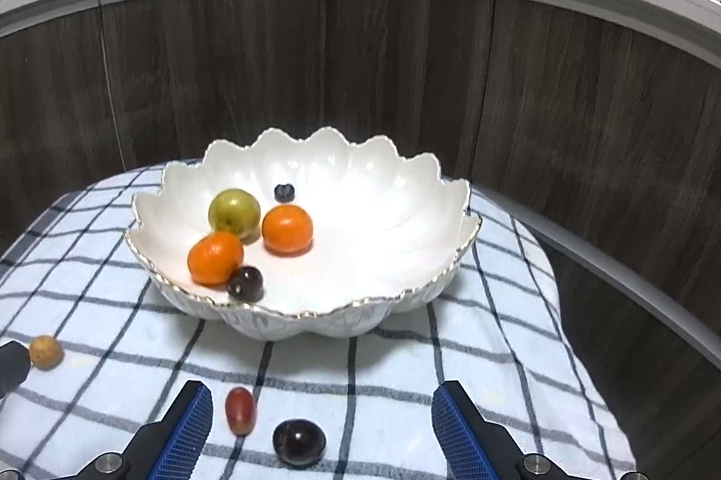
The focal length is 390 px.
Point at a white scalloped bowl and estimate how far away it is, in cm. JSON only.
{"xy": [379, 224], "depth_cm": 37.1}
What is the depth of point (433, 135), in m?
0.60
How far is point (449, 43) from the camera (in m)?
0.49
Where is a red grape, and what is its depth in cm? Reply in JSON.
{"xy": [240, 410], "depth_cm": 21.1}
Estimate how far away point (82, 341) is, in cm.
26.0
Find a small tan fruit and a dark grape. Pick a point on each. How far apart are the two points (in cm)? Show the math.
Small tan fruit: at (45, 350), depth: about 22.8 cm
Dark grape: at (298, 443), depth: about 18.6 cm
Difference across the image: about 19.5 cm
Depth difference = 22.8 - 18.6 = 4.2 cm
Straight-line distance = sqrt(difference across the image^2 + depth difference^2) = sqrt(19.5^2 + 4.2^2) = 19.9 cm
